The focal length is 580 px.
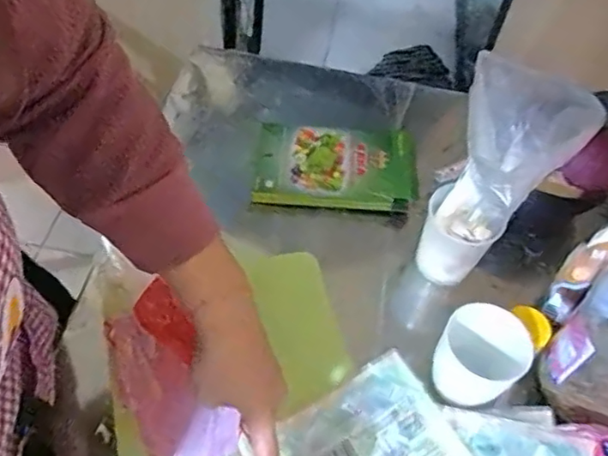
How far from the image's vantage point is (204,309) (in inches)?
15.65

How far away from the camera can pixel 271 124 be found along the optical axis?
743 mm

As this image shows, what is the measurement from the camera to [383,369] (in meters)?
0.56

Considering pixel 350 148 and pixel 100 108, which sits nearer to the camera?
pixel 100 108

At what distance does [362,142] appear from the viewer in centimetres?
73.4

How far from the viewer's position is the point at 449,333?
0.57 m

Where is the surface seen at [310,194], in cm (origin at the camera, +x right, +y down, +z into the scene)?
(0.7, -4.1, 70.1)

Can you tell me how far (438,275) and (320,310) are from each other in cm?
13.9

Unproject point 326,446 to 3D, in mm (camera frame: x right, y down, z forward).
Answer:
(20, 199, 527)

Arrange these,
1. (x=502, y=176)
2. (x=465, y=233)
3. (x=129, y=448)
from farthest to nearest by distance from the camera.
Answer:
(x=465, y=233) → (x=129, y=448) → (x=502, y=176)

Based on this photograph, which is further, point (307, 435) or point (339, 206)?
point (339, 206)

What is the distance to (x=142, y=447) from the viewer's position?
1.692 feet

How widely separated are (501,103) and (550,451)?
324 mm

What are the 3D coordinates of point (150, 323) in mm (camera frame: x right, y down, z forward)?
(-142, 88, 529)

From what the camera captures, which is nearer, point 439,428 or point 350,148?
point 439,428

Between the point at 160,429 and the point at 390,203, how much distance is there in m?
0.36

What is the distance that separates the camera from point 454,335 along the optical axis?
566 mm

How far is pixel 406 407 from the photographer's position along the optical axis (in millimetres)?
550

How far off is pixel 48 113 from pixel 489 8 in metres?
2.09

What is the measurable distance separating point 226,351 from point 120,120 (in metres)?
0.17

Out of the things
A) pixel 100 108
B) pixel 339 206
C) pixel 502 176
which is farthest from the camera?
pixel 339 206

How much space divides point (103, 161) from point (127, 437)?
0.28 meters

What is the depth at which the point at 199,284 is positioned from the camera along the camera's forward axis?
38.6 cm
